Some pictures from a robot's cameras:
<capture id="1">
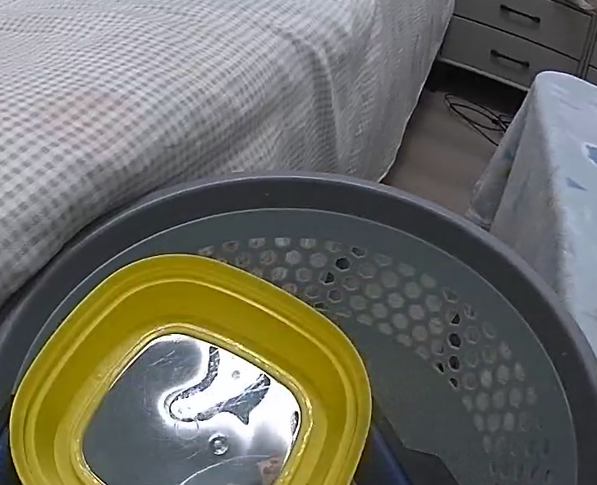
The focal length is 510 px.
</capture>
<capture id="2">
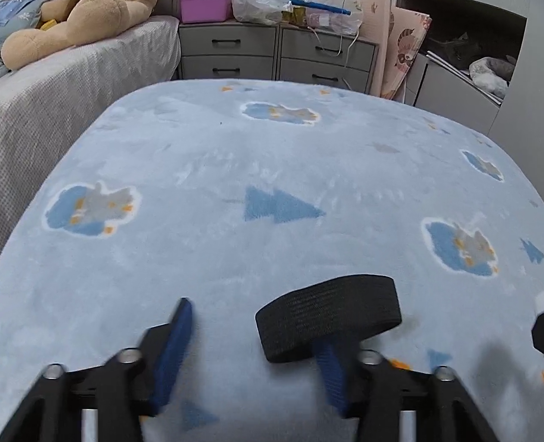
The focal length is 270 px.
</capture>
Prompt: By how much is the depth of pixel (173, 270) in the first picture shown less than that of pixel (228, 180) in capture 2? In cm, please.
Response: 7.2 cm

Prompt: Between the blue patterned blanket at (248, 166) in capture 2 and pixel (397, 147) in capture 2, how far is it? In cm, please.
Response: 17.1 cm

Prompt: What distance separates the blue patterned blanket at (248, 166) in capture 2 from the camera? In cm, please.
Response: 20.5 cm

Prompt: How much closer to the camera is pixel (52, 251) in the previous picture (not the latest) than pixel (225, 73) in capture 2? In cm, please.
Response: 93.6 cm

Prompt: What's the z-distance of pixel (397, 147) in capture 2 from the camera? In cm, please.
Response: 26.2 cm

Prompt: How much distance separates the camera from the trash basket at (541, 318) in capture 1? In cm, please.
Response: 22.0 cm

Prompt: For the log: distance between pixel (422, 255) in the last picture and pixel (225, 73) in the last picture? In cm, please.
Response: 125.8 cm

